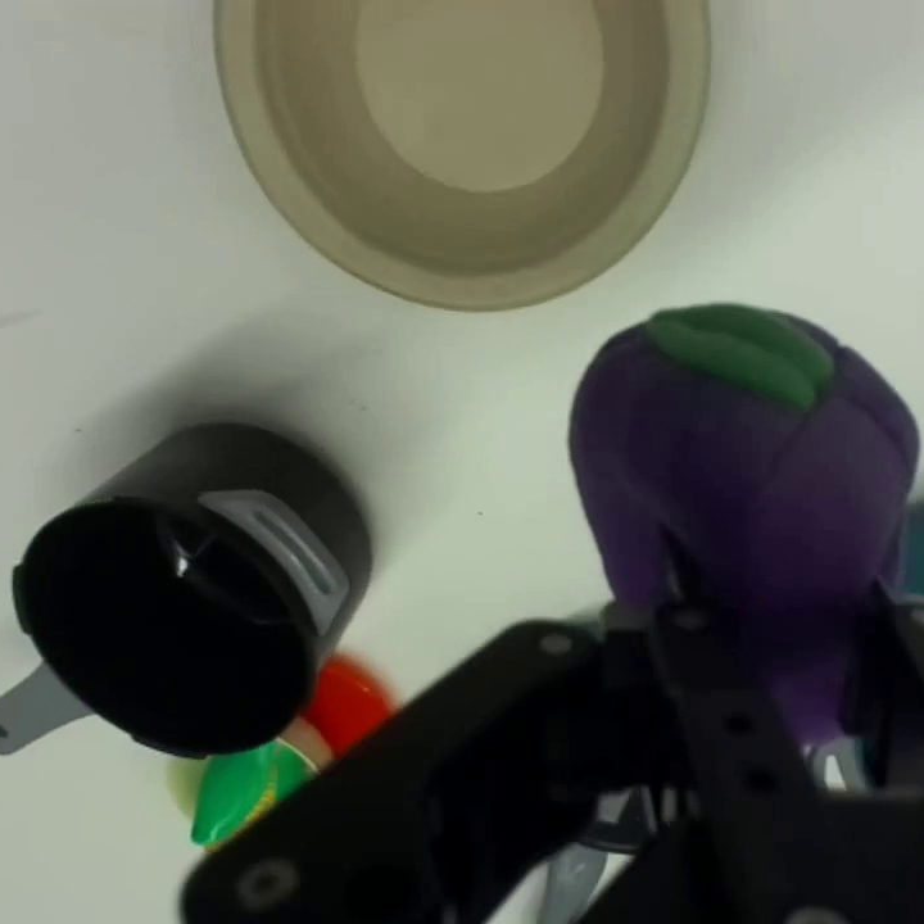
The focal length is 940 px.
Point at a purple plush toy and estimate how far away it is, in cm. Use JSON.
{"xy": [741, 440], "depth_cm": 14.3}
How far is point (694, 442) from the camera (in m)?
0.15
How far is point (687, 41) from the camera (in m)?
0.28
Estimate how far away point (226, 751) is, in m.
0.36
